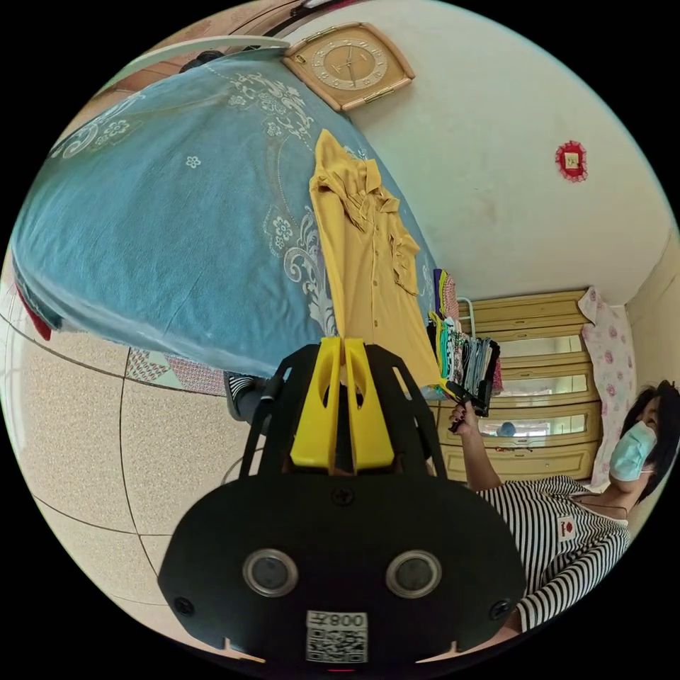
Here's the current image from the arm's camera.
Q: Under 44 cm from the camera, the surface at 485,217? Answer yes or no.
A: No.
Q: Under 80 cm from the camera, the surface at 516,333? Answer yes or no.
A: No.
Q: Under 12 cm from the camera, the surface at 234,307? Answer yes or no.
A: No.
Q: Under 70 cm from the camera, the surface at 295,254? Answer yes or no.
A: Yes.
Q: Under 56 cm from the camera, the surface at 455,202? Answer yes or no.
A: No.
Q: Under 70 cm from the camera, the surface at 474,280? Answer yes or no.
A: No.
